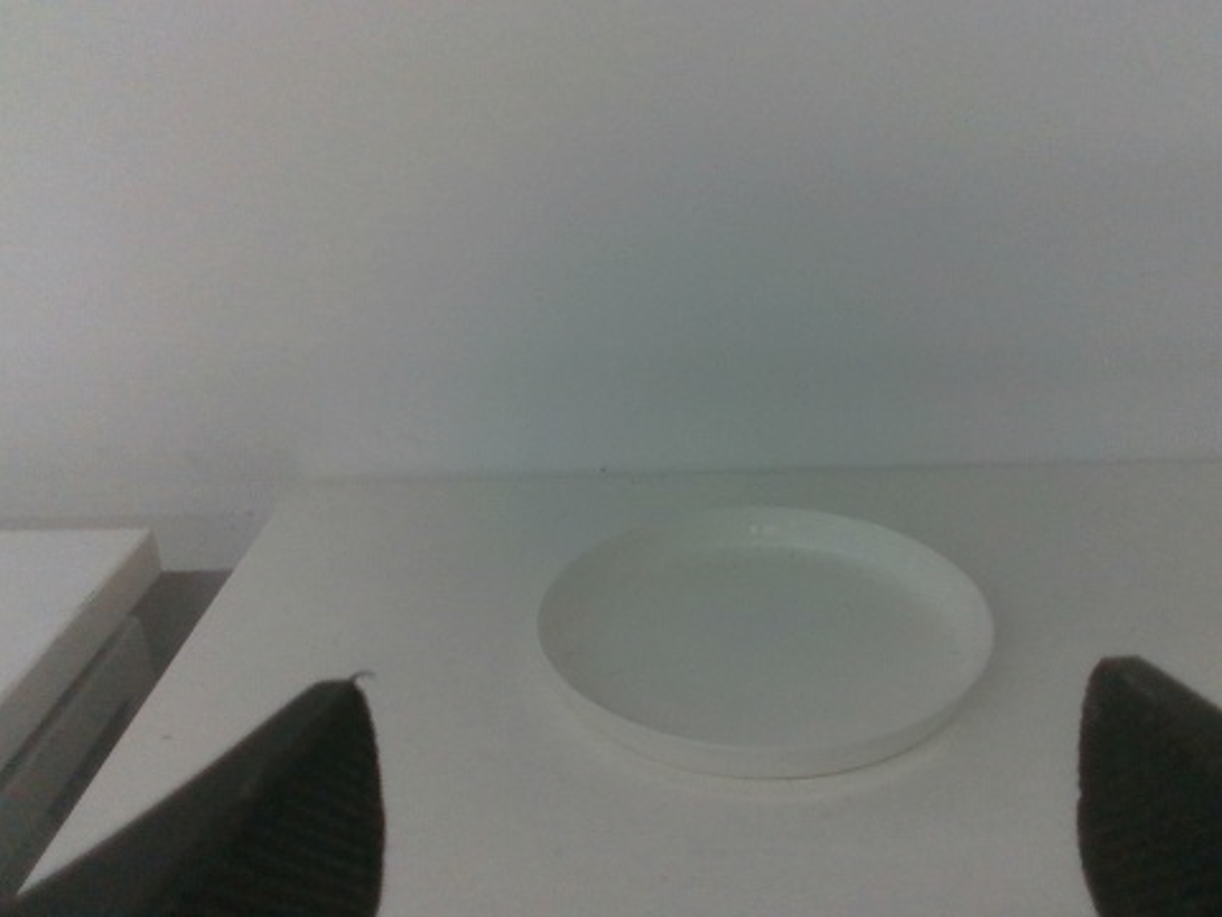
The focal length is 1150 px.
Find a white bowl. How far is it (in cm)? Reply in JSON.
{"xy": [765, 635], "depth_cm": 48.1}
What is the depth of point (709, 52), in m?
0.558
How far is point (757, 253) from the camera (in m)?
0.598
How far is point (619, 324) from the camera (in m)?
0.611
